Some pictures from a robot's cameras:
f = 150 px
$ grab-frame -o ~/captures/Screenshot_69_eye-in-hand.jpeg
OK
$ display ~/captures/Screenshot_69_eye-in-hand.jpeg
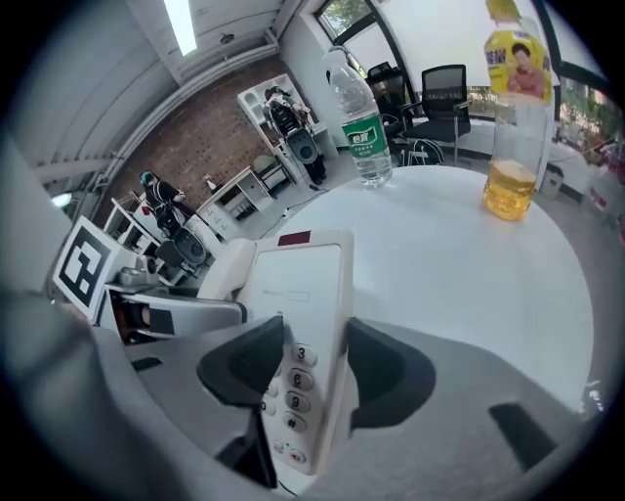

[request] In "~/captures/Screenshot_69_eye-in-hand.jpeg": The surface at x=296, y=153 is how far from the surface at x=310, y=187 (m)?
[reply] About 0.60 m
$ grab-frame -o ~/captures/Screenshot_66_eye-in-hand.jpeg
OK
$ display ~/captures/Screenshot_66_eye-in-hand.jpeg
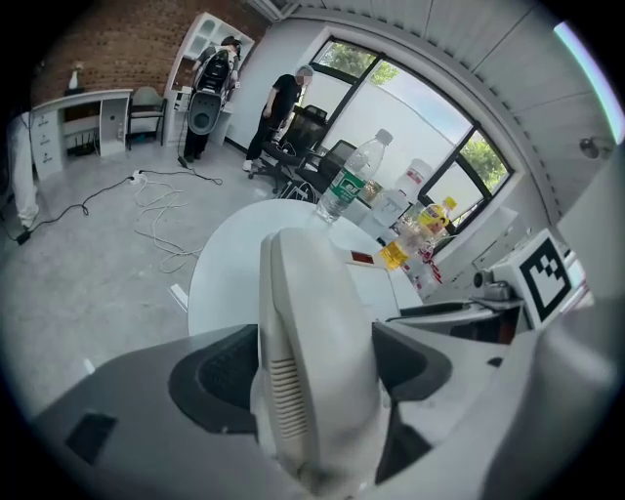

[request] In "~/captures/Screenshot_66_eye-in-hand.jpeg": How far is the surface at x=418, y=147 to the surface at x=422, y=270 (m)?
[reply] About 1.77 m
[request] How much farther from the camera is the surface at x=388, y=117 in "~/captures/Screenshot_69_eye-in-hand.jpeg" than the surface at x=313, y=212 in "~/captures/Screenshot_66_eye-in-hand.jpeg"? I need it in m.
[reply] 0.99 m
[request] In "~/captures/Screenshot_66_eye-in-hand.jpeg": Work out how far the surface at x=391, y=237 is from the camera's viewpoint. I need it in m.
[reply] About 2.11 m
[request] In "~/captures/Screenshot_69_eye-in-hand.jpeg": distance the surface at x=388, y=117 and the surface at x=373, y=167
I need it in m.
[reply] About 2.00 m
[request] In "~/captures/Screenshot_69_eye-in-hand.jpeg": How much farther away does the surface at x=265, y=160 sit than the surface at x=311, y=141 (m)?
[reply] About 1.01 m
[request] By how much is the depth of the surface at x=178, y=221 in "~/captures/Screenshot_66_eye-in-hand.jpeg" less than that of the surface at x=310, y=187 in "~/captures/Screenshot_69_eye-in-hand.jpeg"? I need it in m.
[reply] 1.35 m
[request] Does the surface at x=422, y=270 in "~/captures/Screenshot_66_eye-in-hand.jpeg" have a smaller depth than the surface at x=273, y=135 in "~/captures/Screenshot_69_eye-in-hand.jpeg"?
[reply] Yes
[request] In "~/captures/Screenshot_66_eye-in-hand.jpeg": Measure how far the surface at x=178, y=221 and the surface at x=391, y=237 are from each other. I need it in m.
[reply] About 2.49 m
